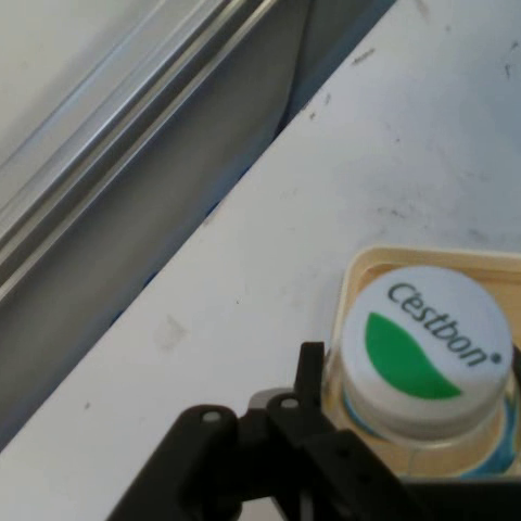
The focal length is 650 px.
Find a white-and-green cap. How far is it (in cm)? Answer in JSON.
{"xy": [428, 346], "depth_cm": 14.2}
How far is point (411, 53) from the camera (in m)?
0.457
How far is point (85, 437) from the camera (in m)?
0.427
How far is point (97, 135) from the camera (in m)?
0.509
